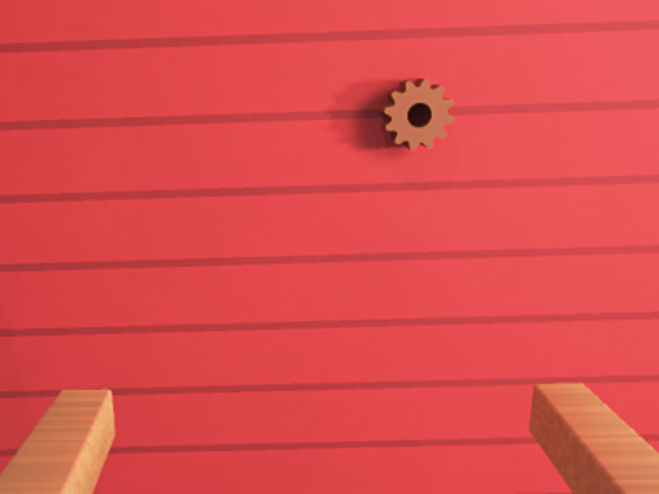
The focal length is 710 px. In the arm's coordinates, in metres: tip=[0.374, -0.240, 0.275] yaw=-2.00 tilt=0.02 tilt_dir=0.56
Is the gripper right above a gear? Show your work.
Gear: pixel (429, 119)
Going straight down, the gripper lands at: (296, 193)
Offset right in the image ≈ 0.062 m
Offset up in the image ≈ 0.037 m
Image right, in the arm's axes = (cos(yaw), sin(yaw)) = (cos(-2.00), sin(-2.00)) = (-0.416, -0.909)
Image up, in the arm's axes = (-sin(yaw), cos(yaw)) = (0.909, -0.416)
Move = offset right · image right + offset up · image up = 0.062 · (-0.416, -0.909) + 0.037 · (0.909, -0.416) = (0.008, -0.072) m
Goal = tip + move = (0.374, -0.240) + (0.008, -0.072) = (0.382, -0.312) m
Distance to move = √(0.008² + (-0.072)²) = 0.072 m
Lined up (within 0.02 m)? 0.072 ≥ 0.02, so no
